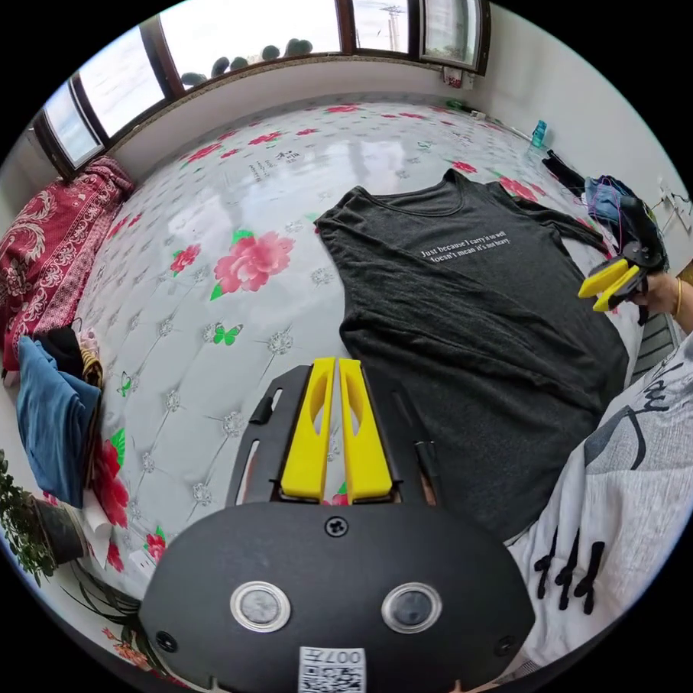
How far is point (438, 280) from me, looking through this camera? Depth: 0.245 metres.
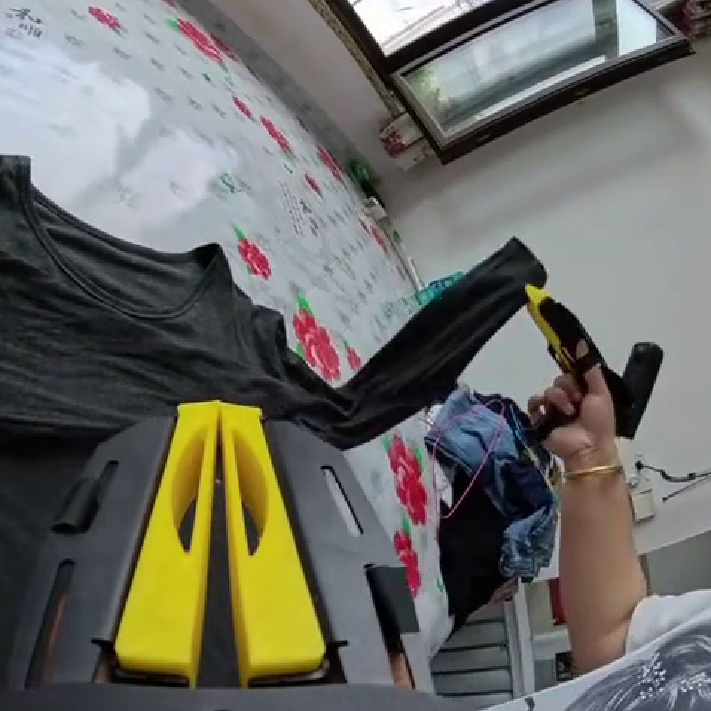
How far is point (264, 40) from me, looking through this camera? Depth: 1.229 metres.
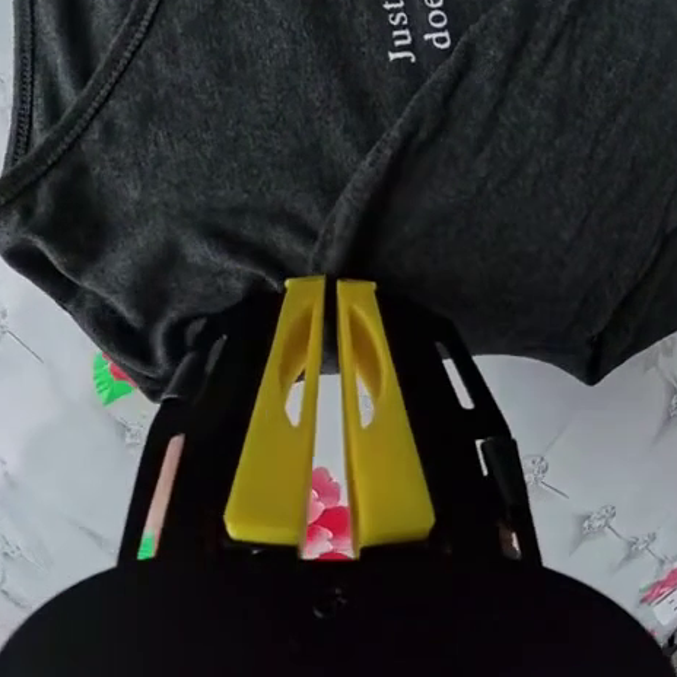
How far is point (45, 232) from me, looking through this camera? Depth: 0.128 metres.
